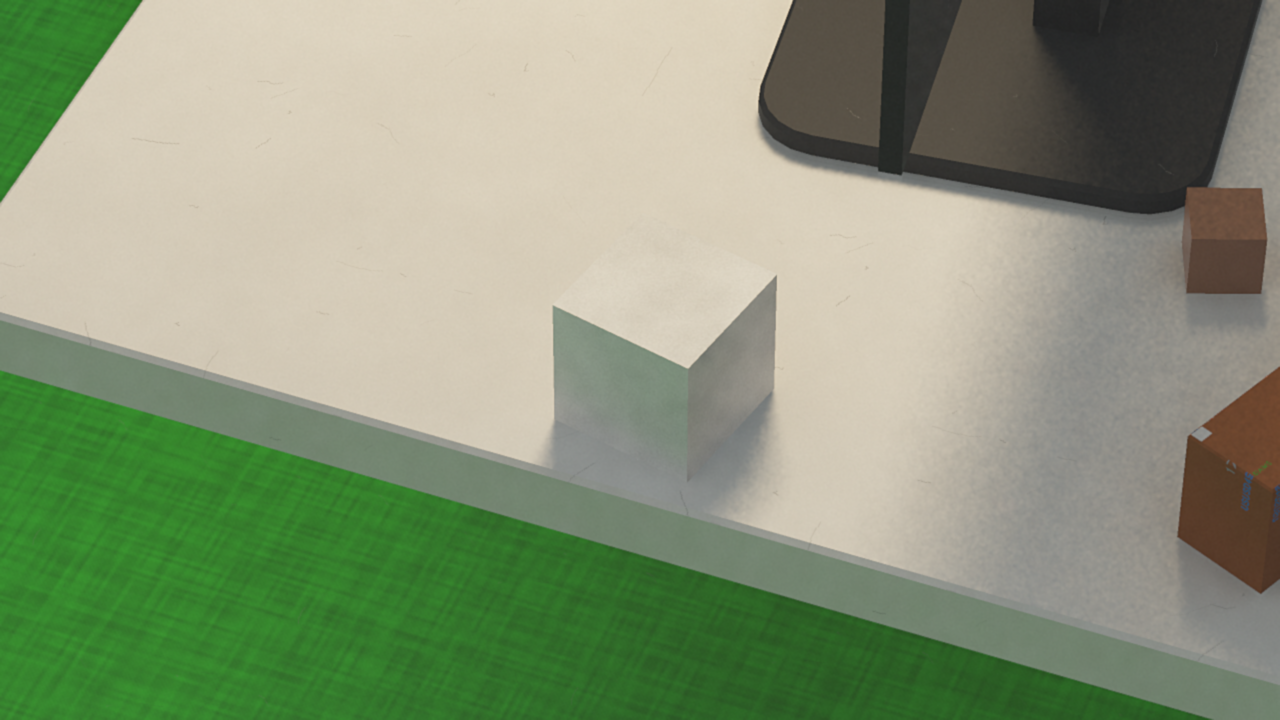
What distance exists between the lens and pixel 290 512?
308.1cm

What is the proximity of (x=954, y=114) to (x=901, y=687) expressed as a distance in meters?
1.05

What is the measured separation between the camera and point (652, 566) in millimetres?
3051

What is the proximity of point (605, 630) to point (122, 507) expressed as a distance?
29.4 centimetres

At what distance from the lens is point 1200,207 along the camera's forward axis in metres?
1.91

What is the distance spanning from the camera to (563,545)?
3.06m

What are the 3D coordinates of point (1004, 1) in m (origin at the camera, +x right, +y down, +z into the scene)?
(0.137, -0.135, 2.016)

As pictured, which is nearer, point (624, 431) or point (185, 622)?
point (624, 431)

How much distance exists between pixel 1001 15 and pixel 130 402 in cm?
36.1

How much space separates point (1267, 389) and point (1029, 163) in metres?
0.18

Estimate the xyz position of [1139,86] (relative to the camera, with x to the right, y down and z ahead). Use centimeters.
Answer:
(18.4, -10.1, 198.2)

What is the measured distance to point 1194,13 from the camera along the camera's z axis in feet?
6.60

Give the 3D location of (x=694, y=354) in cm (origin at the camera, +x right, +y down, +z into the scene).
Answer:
(1.8, -0.2, 181.7)

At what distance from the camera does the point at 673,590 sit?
3.04 metres

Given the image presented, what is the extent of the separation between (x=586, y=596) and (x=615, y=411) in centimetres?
119.0

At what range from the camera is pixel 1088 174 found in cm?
194.8

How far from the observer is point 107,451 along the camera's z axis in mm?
3115

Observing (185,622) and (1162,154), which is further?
(185,622)

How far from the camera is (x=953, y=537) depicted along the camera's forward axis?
1.83 m

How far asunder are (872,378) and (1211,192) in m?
0.14
